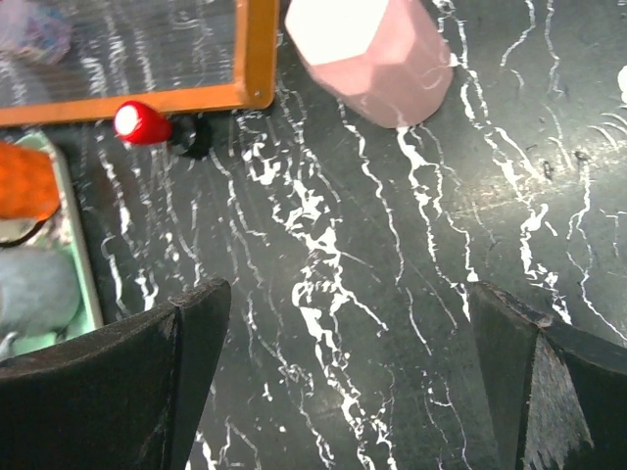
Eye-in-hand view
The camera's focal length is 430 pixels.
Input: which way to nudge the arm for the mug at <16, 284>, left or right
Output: left
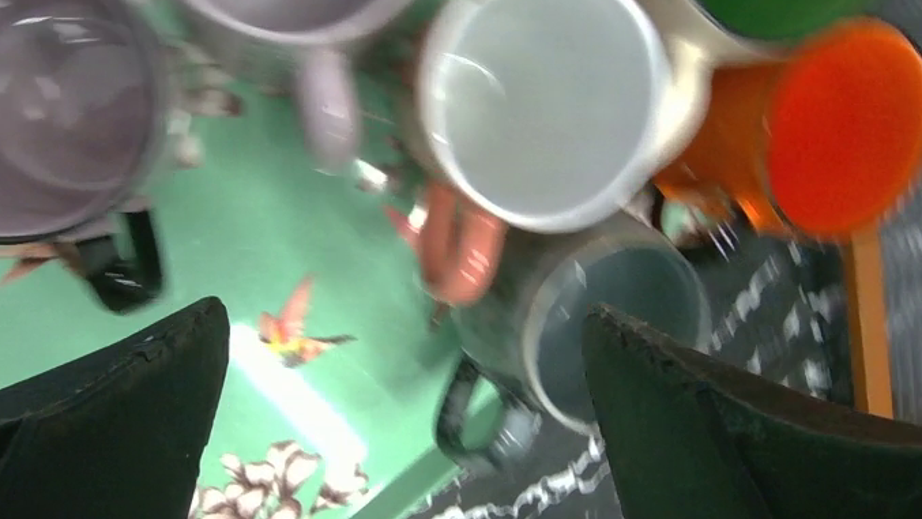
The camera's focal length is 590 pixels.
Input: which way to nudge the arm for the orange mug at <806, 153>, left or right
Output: right
